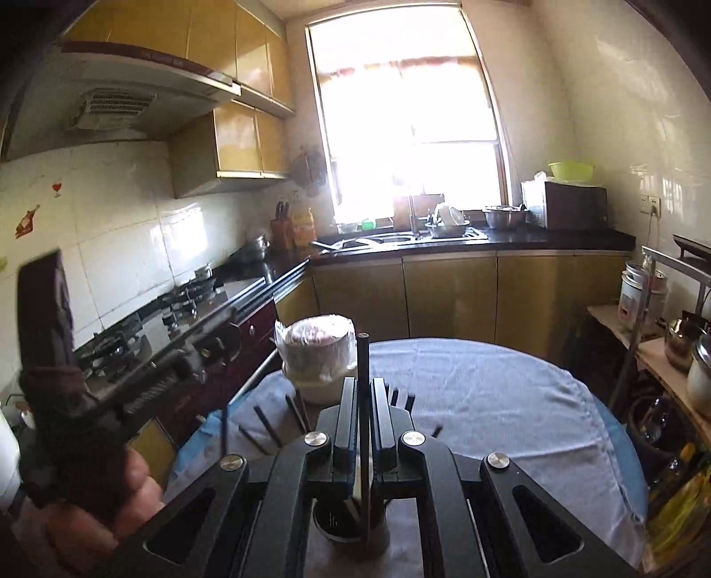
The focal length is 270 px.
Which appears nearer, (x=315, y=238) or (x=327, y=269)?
(x=327, y=269)

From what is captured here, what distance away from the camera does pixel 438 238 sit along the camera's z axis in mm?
1259

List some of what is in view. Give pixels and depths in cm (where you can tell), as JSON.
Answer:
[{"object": "single chopstick", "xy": [363, 400]}, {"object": "cup", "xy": [338, 520], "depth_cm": 24.8}]

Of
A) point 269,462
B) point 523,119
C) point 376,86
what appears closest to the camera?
point 269,462

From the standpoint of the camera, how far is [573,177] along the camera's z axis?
99.0cm

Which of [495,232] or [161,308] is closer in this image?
[161,308]

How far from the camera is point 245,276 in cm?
112.6

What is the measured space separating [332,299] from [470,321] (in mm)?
667

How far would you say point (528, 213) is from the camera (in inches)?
51.02

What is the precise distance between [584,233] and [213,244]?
2029 mm

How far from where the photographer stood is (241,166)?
3.607 ft

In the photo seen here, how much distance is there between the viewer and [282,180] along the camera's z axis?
1.593 meters

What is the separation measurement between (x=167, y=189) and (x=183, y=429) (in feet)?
3.690

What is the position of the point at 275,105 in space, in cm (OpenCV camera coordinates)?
(-49.2, -120.6, 118.4)

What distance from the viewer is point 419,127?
1.416 metres

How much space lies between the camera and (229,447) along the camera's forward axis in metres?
0.464

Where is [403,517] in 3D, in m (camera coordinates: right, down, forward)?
(0.062, 0.290, 0.306)

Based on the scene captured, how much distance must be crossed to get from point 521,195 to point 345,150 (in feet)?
3.861
